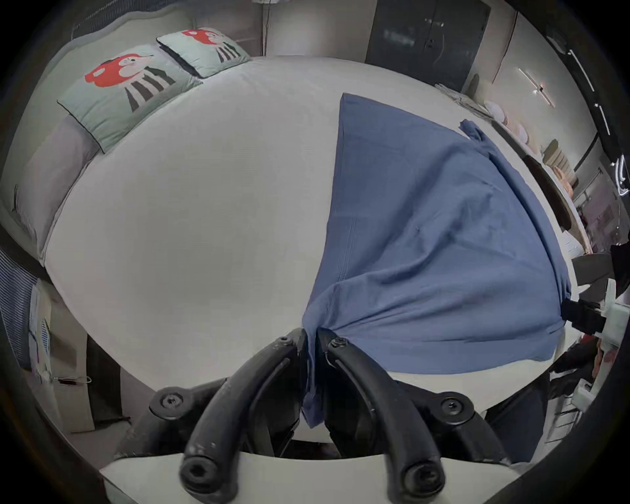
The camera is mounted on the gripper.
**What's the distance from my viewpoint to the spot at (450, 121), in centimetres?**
34.3

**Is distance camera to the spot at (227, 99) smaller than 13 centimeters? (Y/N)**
N

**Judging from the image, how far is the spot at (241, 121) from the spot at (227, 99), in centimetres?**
15.5

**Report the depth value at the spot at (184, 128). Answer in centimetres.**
23.3

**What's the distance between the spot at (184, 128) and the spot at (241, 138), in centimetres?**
14.5

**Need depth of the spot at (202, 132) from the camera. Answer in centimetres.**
22.4

